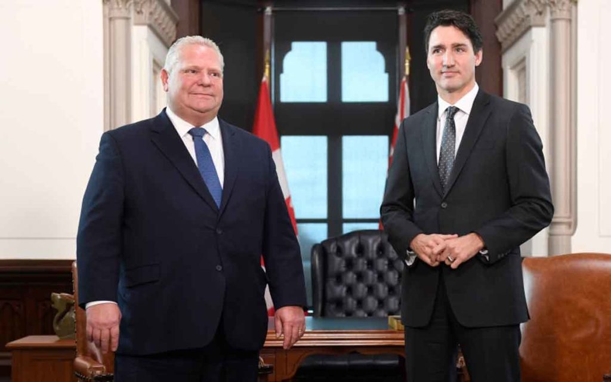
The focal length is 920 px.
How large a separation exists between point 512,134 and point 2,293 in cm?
395

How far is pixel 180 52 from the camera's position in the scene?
2494mm

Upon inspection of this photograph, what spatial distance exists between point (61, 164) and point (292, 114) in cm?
210

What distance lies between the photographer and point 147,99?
226 inches

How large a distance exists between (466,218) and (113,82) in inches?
137

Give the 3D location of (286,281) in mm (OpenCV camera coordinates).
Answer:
(-51, 247, 2529)

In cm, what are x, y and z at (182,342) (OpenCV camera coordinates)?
(-31, 38, 231)

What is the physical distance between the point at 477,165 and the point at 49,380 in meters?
2.17

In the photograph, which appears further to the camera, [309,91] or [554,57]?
[309,91]

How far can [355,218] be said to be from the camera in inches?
276

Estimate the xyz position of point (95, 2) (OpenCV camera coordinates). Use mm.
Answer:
(-1250, -1122, 5496)

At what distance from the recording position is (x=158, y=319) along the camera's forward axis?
233 cm

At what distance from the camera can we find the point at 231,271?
2402 millimetres

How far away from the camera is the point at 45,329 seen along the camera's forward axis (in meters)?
5.55

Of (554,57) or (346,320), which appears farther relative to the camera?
(554,57)

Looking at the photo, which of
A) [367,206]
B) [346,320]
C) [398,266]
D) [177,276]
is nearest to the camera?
[177,276]

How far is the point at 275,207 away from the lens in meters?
2.59

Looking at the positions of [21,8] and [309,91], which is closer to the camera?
[21,8]

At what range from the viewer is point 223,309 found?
237cm

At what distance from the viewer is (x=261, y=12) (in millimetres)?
6984

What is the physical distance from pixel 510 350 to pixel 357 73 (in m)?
4.81

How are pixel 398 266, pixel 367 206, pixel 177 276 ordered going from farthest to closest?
pixel 367 206, pixel 398 266, pixel 177 276

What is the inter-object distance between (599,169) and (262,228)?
347cm
